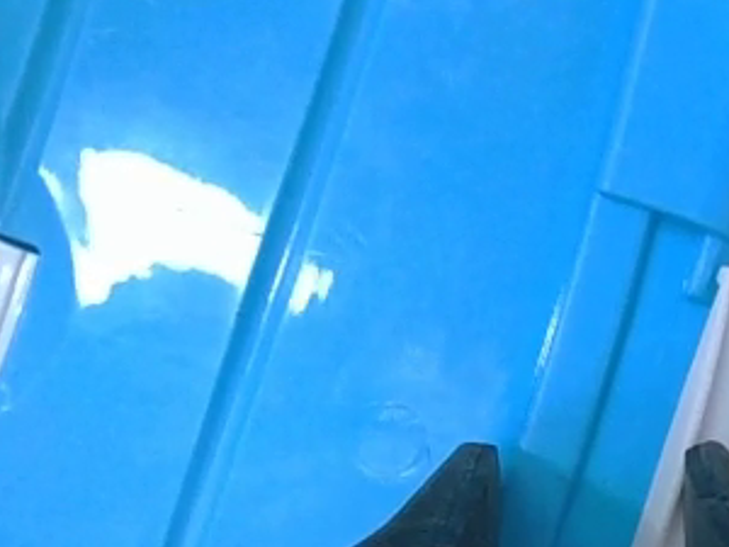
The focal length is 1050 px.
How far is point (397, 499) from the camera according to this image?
6.12 inches

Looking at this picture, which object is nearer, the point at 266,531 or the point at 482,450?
the point at 482,450

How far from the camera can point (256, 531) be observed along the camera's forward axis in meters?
0.160

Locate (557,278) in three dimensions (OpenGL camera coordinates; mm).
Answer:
(28, -1, -152)

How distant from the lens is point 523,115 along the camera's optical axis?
154 mm

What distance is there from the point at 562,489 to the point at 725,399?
2.7cm

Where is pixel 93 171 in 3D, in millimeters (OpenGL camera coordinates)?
(-38, 15, -168)

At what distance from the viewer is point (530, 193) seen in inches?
6.04

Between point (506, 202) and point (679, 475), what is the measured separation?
4.7 centimetres

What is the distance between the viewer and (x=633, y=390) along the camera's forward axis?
0.473 feet

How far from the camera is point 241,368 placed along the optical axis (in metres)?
0.162

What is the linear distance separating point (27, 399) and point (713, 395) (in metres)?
0.101

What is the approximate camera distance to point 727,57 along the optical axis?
0.142 m

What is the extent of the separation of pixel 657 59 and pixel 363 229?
4.9 cm

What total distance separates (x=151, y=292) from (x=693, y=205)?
80 mm

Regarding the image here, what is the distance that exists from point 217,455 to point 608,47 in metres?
0.083

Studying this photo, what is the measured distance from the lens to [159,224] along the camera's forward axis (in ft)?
0.543

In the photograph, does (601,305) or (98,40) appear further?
(98,40)

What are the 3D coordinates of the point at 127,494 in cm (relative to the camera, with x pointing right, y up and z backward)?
(-3.4, -3.3, -16.6)

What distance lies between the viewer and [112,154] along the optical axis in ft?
0.548
